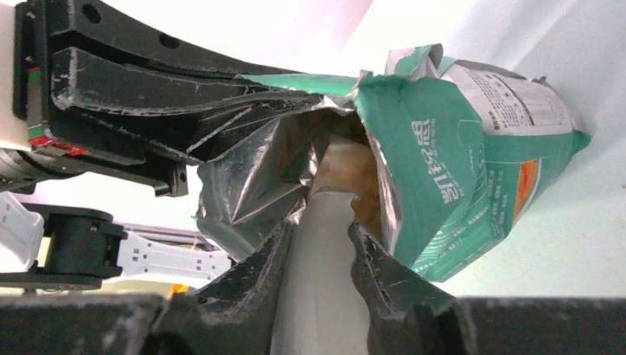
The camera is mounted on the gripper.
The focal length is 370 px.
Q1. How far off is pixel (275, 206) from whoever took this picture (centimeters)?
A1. about 18.3 centimetres

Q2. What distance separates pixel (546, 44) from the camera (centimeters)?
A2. about 41.1 centimetres

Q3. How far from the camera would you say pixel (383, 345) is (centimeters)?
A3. about 6.0 centimetres

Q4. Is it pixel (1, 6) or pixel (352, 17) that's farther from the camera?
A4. pixel (352, 17)

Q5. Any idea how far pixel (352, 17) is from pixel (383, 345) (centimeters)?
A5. about 76.8 centimetres

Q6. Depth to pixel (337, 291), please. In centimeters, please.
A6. about 9.8 centimetres

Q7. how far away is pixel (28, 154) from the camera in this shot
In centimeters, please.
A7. about 18.3 centimetres

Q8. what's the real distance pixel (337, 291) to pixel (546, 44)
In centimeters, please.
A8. about 44.2 centimetres

